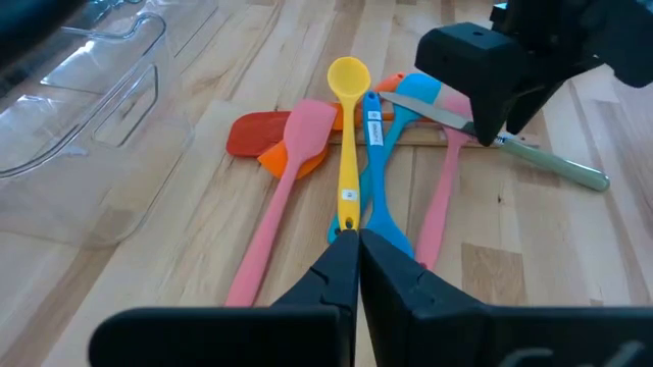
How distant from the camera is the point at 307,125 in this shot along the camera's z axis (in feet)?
0.972

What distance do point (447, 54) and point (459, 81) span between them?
0.018m

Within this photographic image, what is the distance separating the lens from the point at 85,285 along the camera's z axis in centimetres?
23.8

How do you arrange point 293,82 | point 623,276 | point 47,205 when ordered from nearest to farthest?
point 47,205, point 623,276, point 293,82

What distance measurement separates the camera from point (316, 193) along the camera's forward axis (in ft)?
0.945

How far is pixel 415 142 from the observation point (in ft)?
1.040

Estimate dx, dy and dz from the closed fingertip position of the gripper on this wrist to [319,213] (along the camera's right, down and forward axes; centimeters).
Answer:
(-1.7, 0.3, 16.6)

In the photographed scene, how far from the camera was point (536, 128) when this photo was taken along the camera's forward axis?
0.338m

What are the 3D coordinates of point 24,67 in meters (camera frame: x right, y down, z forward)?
(-0.351, -0.138, 0.378)

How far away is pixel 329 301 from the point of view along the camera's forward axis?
61 mm

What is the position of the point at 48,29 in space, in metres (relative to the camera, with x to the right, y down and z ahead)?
(-0.356, -0.200, 0.415)

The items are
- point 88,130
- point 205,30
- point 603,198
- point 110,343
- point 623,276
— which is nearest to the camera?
point 110,343

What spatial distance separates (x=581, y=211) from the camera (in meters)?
0.279

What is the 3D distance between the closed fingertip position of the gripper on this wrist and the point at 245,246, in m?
0.168

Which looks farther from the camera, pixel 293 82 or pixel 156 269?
pixel 293 82

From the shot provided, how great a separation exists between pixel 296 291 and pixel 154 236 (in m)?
0.238

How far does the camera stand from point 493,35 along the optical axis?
0.209 m

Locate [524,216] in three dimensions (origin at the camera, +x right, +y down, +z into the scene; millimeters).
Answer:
(165, 25, 276)

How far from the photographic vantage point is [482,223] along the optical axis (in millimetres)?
271

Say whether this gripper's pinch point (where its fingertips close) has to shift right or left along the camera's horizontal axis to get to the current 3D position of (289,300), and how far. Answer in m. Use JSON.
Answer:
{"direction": "left", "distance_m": 0.017}

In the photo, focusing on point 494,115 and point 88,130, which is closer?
point 88,130

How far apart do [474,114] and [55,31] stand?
1.679ft

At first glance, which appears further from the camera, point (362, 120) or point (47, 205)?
point (362, 120)

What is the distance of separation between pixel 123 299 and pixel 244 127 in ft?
0.583

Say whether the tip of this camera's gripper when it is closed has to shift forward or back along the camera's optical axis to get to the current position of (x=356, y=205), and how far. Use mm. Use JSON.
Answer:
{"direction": "forward", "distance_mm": 144}

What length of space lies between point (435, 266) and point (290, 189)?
12.8cm

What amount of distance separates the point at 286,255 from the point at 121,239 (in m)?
0.131
